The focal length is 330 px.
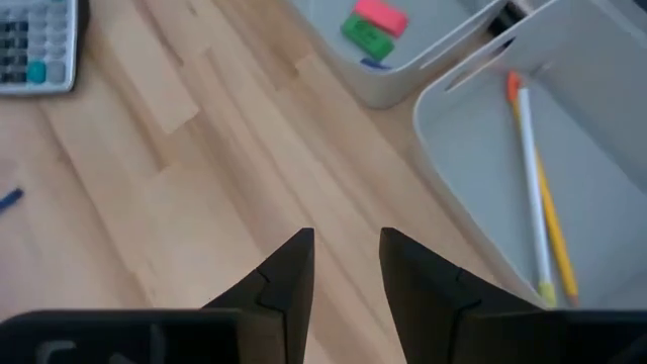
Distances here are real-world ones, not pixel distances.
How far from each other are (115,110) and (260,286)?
336mm

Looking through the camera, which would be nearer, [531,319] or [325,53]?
[531,319]

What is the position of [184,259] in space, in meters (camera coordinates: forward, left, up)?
(0.289, 0.121, -0.066)

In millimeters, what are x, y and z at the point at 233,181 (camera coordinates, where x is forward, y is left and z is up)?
(295, 79, 3)

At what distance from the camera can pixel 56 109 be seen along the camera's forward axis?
33.4 cm

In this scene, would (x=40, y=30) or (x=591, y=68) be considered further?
(x=40, y=30)

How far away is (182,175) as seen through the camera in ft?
0.994

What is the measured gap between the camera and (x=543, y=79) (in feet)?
0.869

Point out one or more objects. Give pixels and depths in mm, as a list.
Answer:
- green eraser (373, 28): 295 mm

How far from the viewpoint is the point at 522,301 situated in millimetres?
62

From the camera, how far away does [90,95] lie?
331mm

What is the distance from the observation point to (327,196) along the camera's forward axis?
282 mm

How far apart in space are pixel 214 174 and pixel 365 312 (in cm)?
17.7

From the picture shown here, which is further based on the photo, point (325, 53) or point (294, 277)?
point (325, 53)

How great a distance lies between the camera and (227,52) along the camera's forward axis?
12.55 inches

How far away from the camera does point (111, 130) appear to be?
321mm

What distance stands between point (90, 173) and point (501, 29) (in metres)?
0.399

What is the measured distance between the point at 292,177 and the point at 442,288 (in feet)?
0.753
